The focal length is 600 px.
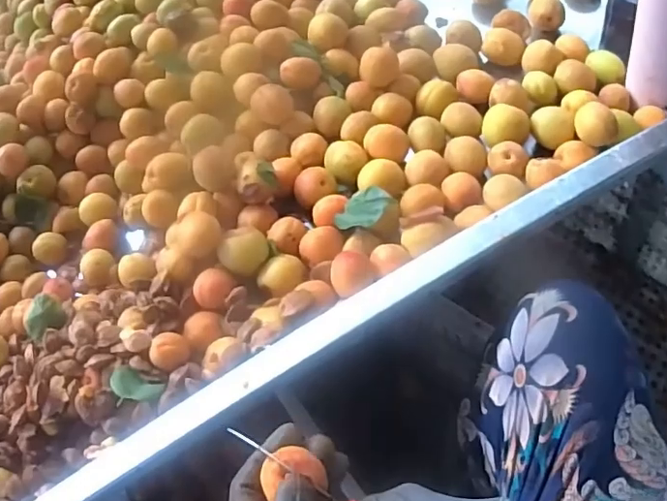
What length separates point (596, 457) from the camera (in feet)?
1.22

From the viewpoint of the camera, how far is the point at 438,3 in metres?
0.70

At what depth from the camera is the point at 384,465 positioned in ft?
2.77

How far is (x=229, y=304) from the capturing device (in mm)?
472

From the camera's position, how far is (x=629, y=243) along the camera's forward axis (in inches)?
33.66
